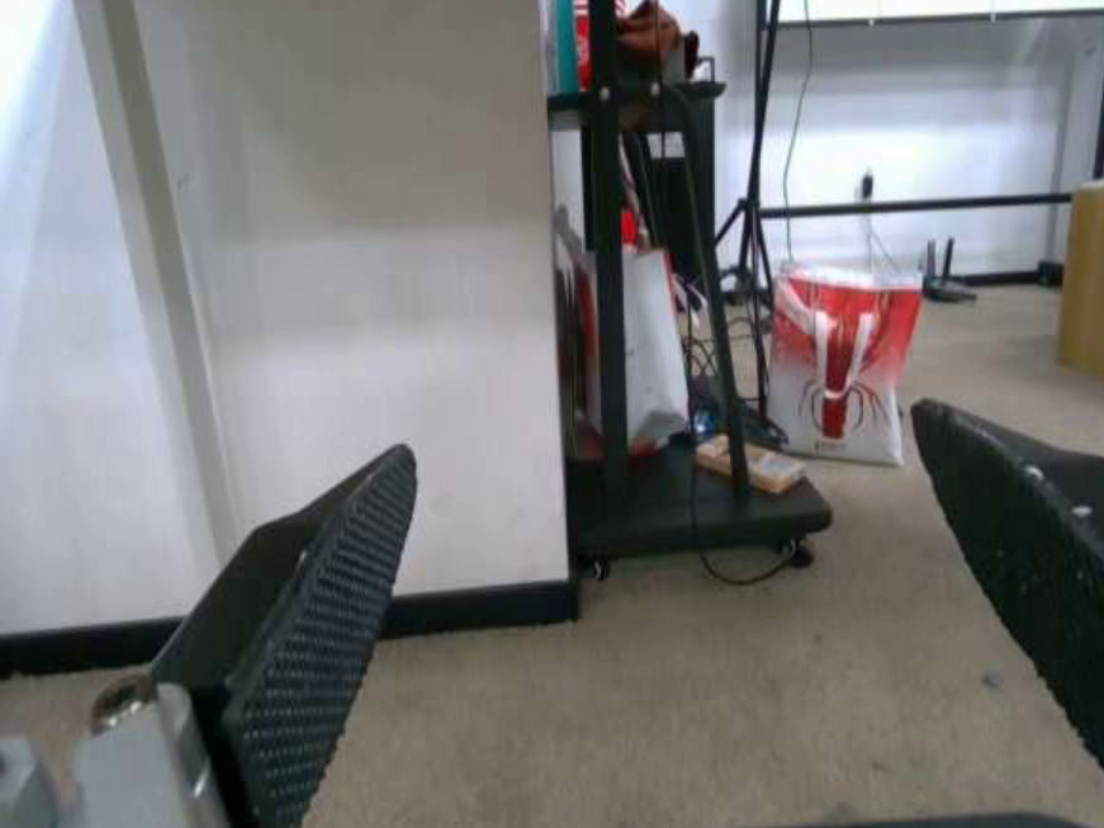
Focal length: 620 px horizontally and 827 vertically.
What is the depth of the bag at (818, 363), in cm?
123.5
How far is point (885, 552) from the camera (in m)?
1.029
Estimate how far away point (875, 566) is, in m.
1.000
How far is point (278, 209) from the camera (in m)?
0.755
